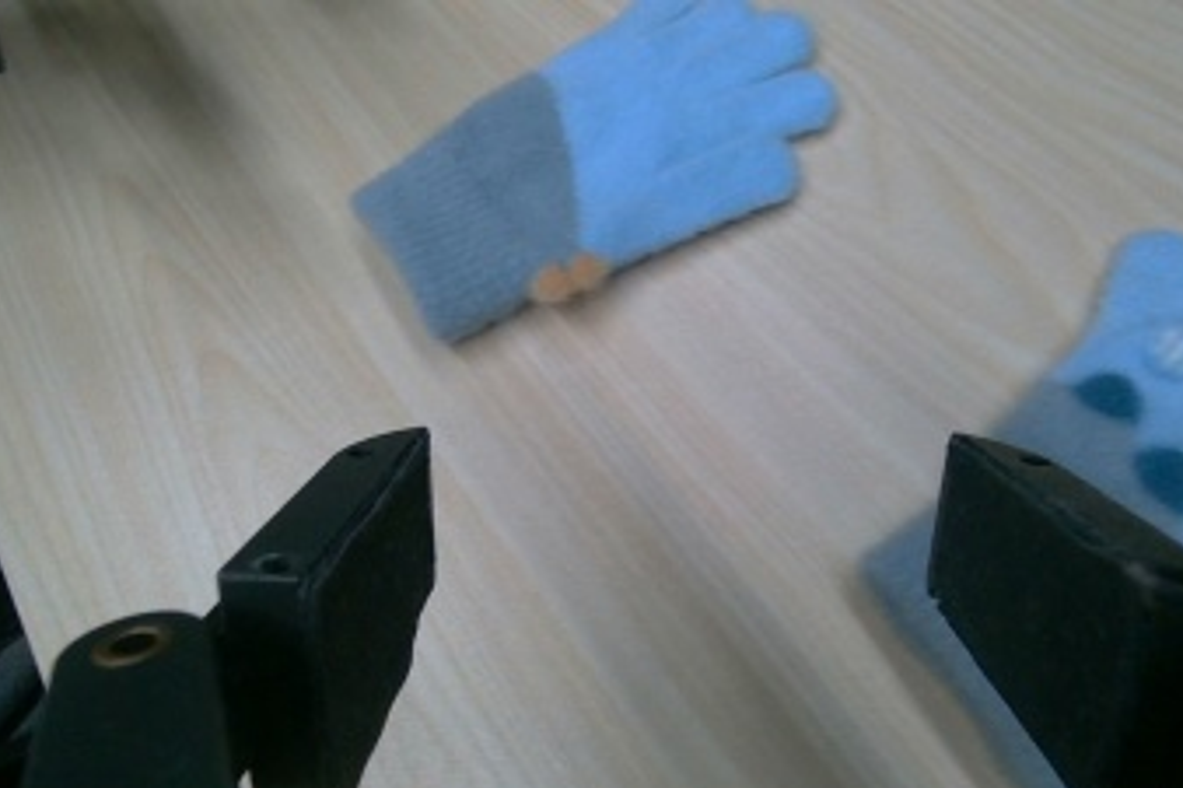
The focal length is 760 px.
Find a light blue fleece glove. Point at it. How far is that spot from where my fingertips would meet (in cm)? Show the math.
Where the fingertips would meet: at (668, 464), depth ≈ 11.2 cm
Light blue fleece glove: at (621, 148), depth ≈ 20.3 cm
Forward = object depth - fingertip depth = 20.3 - 11.2 = 9.1 cm
Right of the fingertips ≈ -0.5 cm
Down from the fingertips ≈ -7.9 cm
Total distance = √(forward² + right² + down²) = √(9.1² + (-0.5)² + (-7.9)²) = 12.1 cm
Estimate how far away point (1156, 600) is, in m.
0.063
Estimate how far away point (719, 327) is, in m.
0.191
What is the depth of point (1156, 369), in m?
0.161
